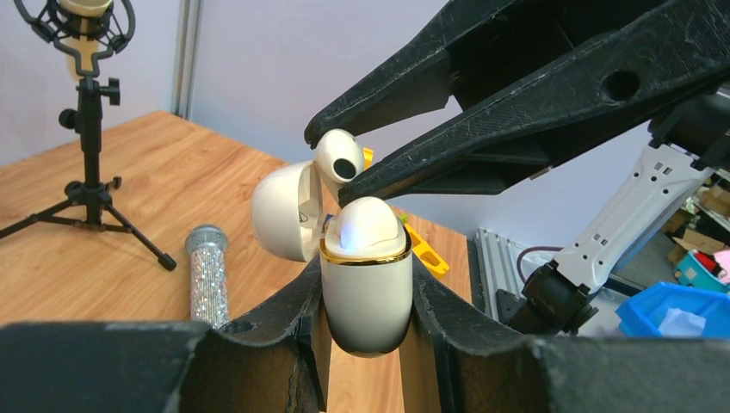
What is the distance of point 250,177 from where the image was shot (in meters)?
0.696

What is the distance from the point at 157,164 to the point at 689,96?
2.265ft

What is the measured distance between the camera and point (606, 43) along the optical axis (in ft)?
0.310

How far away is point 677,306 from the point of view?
716mm

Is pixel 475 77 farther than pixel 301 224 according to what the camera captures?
Yes

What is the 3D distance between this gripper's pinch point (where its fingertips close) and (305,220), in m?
0.049

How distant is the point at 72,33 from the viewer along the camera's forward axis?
14.24 inches

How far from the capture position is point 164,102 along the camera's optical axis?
0.787 meters

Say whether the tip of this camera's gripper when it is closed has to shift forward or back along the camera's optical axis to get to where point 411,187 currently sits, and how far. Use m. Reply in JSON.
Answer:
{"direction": "back", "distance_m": 0.024}

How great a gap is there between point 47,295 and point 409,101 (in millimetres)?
451

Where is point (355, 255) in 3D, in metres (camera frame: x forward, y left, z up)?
(0.080, 0.003, -0.010)

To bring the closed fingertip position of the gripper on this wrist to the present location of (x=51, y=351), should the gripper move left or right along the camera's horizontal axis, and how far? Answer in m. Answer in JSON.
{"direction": "left", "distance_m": 0.027}

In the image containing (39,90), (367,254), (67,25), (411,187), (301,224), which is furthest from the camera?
(39,90)

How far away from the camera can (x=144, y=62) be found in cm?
68.1

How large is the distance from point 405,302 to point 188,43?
2.778ft

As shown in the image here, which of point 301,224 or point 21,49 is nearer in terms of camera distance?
point 301,224

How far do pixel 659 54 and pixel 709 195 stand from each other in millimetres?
5323

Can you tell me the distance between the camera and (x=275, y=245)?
10.3cm

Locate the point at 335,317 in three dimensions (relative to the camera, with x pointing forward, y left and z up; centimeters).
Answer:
(8.5, 0.8, -2.5)

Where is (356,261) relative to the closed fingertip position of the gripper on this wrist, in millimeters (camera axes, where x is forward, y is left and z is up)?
(-70, 2, 6)

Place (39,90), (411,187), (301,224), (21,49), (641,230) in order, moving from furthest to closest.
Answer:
(39,90), (21,49), (641,230), (411,187), (301,224)

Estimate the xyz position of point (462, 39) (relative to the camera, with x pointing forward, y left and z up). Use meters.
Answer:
(0.105, -0.026, 0.048)

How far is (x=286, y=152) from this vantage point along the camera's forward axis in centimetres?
85.0

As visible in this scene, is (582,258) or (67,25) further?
(582,258)

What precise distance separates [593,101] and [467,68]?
0.148 feet

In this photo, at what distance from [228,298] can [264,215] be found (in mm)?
402

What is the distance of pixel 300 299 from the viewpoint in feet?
0.298
